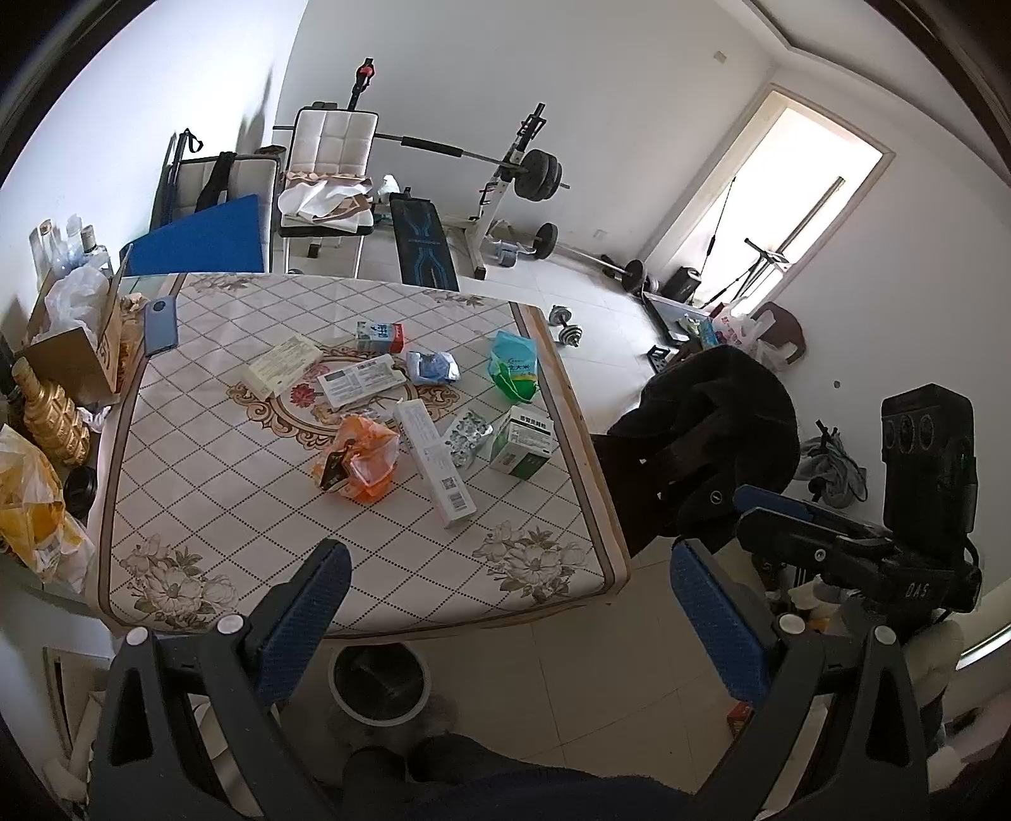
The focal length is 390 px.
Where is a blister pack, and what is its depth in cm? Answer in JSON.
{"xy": [468, 437], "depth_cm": 60.1}
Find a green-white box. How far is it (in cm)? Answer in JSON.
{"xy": [524, 441], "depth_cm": 53.6}
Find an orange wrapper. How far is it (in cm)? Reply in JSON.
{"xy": [359, 457], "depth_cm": 47.1}
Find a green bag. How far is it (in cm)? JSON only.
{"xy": [514, 365], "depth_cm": 68.3}
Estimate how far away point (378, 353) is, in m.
0.657
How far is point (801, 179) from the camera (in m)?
2.347
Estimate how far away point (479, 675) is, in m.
1.064
